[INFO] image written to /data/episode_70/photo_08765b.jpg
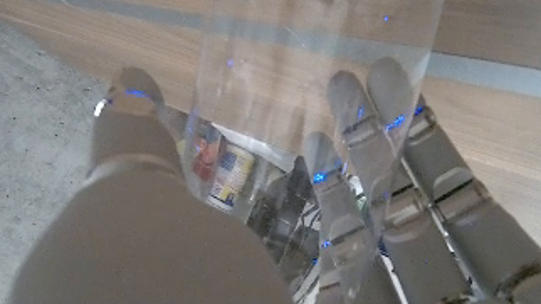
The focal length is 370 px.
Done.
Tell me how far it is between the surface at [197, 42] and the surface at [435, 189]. 24.4 centimetres
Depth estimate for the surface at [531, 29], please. 13.4 centimetres
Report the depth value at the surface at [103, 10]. 36.4 centimetres
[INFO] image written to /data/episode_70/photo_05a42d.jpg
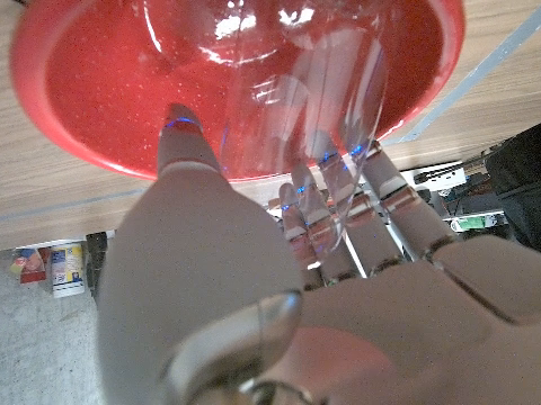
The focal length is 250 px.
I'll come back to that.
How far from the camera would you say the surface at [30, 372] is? 97.7 centimetres
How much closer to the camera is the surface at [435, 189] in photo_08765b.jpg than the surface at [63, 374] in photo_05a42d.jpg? 97.8 centimetres
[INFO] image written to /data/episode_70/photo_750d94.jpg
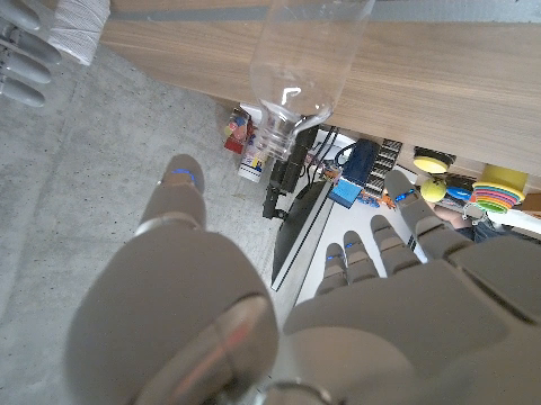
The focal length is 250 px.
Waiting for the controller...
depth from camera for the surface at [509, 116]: 23.3 centimetres
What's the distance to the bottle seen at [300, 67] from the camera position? 15.0 centimetres
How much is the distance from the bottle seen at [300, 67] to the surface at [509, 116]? 24.1 centimetres
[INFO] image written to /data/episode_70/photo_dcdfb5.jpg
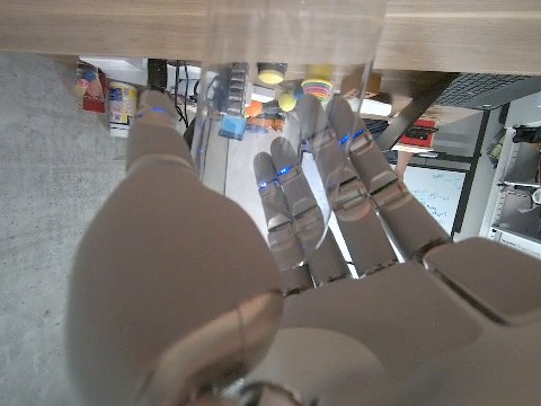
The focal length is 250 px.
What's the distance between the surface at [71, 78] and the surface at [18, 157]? 34.0 centimetres
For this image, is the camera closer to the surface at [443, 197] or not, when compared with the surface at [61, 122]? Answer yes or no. no
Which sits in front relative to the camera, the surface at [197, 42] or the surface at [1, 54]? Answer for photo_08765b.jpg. the surface at [197, 42]
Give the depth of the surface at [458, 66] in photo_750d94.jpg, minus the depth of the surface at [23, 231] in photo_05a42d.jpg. -29.4 centimetres
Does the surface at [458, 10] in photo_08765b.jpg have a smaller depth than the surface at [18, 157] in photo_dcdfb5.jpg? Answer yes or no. yes
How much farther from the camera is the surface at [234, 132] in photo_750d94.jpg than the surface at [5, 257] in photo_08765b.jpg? 20.3 centimetres
